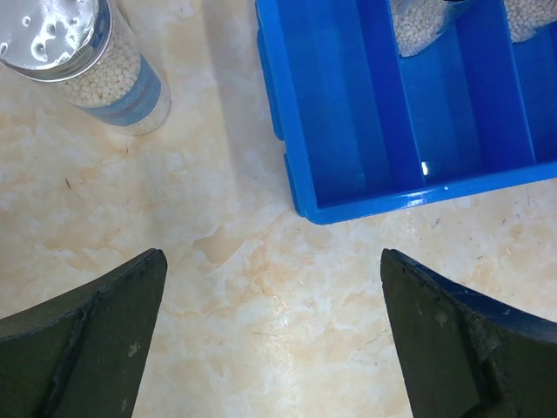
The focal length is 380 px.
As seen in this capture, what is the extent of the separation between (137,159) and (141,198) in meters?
0.033

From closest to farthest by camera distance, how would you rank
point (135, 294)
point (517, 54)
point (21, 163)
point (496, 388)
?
point (496, 388), point (135, 294), point (21, 163), point (517, 54)

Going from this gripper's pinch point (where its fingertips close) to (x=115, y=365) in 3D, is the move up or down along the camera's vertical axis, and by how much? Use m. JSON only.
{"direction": "down", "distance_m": 0.023}

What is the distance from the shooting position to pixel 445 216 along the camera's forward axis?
1.083 ft

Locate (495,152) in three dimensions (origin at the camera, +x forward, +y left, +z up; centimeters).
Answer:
(30.8, -17.7, 4.6)

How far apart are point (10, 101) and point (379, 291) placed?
350 millimetres

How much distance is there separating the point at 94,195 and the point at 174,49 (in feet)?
0.460

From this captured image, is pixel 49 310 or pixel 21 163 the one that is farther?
pixel 21 163

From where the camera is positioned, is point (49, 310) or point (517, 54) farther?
point (517, 54)

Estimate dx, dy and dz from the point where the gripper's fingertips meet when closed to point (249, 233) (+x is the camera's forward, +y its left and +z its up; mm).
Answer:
(169, 22, -2)

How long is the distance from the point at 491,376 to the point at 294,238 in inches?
9.73

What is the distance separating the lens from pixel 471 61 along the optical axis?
31.6cm

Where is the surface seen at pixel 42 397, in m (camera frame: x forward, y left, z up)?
(0.068, 0.044, -0.035)

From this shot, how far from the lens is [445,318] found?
9.5 centimetres

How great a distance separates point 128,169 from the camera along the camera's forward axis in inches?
12.28

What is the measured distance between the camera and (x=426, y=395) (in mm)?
106

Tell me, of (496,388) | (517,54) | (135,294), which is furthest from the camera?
(517,54)

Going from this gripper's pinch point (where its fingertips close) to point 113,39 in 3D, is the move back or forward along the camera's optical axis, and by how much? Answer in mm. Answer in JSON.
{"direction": "forward", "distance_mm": 35}

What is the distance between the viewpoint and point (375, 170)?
0.321 metres

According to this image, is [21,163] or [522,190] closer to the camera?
[21,163]

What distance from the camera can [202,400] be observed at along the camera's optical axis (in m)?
0.315

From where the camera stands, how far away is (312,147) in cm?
31.8

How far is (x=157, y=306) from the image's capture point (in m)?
0.139

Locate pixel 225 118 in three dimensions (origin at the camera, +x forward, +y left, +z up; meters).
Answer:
(0.318, 0.045, 0.076)

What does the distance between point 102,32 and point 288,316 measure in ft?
0.806

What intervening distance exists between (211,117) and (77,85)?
0.450ft

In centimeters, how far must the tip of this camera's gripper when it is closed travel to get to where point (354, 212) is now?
10.4
